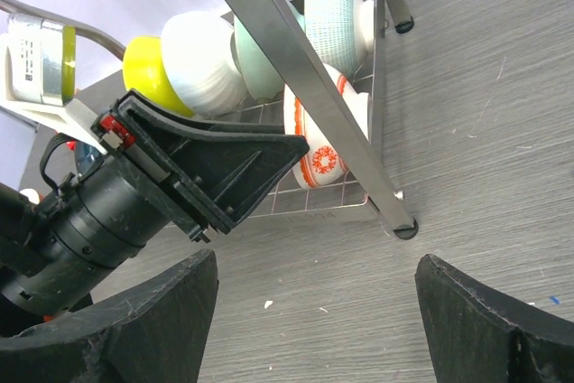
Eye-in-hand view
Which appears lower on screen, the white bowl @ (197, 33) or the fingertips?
the fingertips

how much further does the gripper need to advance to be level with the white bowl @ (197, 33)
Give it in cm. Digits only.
32.8

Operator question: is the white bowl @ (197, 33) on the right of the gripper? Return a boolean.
false

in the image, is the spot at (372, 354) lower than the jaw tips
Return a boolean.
true

